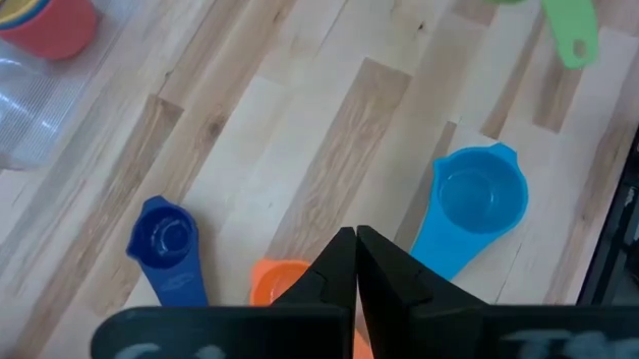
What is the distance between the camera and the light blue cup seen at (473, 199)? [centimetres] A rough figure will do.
About 27 cm.
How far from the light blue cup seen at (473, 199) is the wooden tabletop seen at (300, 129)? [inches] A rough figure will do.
Best guess: 6 in.
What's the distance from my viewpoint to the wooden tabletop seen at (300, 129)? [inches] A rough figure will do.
The depth is 12 in.
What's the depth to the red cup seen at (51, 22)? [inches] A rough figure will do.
I'd estimate 11 in.
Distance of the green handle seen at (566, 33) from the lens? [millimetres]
The camera is 291 mm from the green handle seen at (566, 33).
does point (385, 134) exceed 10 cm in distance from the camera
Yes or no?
yes
